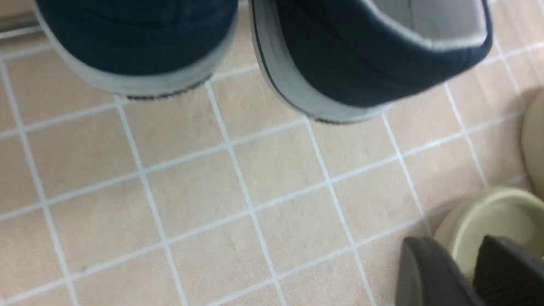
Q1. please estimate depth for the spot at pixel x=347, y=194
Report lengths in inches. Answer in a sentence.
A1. Looking through the camera, the spot at pixel x=347, y=194 is about 11.3 inches away.

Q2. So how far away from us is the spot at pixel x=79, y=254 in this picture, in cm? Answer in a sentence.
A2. Along the camera's viewing axis, the spot at pixel x=79, y=254 is 24.6 centimetres out.

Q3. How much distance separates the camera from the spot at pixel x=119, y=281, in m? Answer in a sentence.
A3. The spot at pixel x=119, y=281 sits 0.249 metres from the camera.

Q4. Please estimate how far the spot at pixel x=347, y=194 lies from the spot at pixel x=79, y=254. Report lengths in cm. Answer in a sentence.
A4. Taking depth into account, the spot at pixel x=347, y=194 and the spot at pixel x=79, y=254 are 14.9 centimetres apart.

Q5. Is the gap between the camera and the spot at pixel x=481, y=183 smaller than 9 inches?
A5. nope

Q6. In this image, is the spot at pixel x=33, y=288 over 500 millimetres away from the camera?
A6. nope

